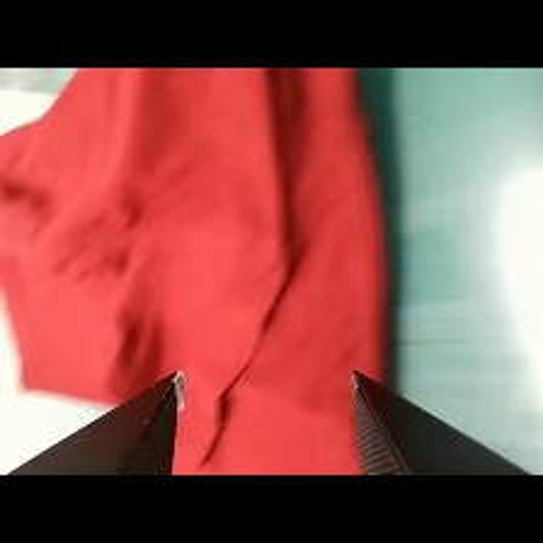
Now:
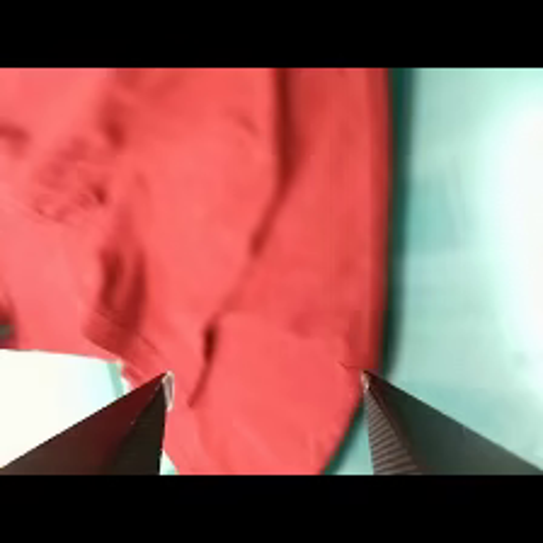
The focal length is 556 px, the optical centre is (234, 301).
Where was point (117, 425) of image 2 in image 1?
on the gripper
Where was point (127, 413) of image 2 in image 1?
on the gripper
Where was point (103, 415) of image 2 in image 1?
on the gripper
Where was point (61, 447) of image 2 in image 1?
on the gripper
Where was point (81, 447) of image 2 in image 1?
on the gripper
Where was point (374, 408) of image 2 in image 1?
on the gripper
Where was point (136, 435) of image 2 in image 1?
on the gripper
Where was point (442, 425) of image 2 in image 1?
on the gripper
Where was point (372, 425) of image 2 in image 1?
on the gripper
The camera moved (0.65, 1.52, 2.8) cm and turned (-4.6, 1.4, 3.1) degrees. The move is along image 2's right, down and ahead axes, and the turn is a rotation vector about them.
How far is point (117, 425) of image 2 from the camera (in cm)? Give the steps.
Same point in image 1: it moves with the camera, so can't triangulate
Depth by eye ≈ 12.4 cm
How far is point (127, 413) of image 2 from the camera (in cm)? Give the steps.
Same point in image 1: it moves with the camera, so can't triangulate
Depth by eye ≈ 13.2 cm
